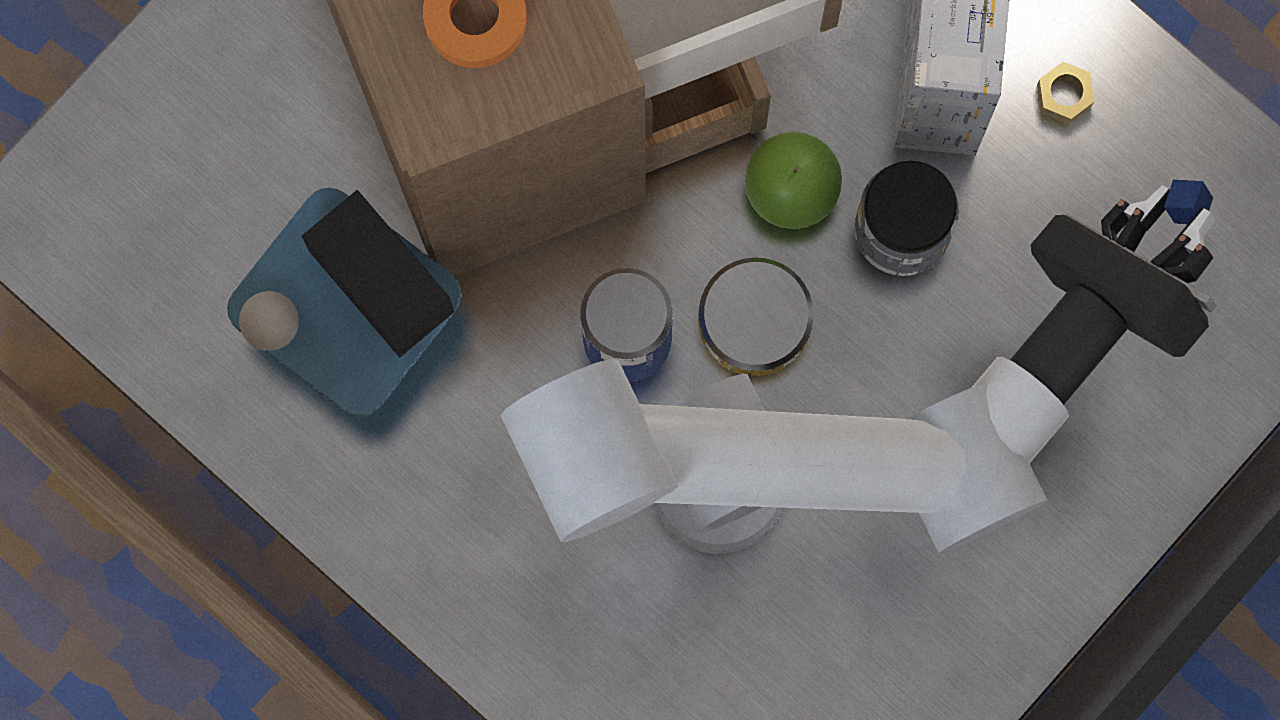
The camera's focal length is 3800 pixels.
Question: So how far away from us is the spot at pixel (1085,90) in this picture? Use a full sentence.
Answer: The estimated depth of the spot at pixel (1085,90) from the camera is 2.84 meters.

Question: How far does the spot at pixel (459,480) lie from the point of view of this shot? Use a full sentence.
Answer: The spot at pixel (459,480) is at a depth of 2.82 meters.

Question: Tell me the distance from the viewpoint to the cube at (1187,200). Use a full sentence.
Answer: The distance from the camera to the cube at (1187,200) is 2.47 meters.

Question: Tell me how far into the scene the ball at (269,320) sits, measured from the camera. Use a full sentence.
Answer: By my estimate, the ball at (269,320) is 2.71 meters from the camera.

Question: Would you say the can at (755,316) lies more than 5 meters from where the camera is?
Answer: No

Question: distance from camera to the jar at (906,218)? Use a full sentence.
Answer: Seen from the camera, the jar at (906,218) lies at a depth of 2.75 meters.

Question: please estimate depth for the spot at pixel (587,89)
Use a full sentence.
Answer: From where the picture was taken, the spot at pixel (587,89) is about 2.46 meters away.

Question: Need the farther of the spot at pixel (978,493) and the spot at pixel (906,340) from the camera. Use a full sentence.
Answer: Of the spot at pixel (978,493) and the spot at pixel (906,340), the camera is farther from the spot at pixel (906,340).

